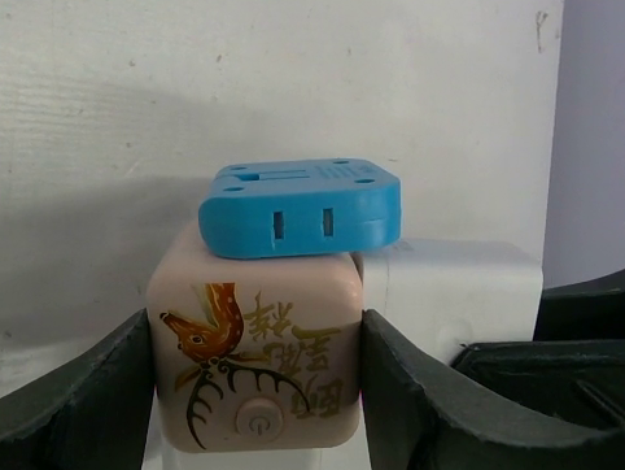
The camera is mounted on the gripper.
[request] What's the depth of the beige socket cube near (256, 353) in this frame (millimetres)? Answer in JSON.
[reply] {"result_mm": 130}
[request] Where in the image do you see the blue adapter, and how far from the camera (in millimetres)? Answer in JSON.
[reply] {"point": [301, 205], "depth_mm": 127}
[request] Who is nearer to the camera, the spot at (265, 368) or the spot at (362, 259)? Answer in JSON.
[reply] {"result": "spot at (265, 368)"}
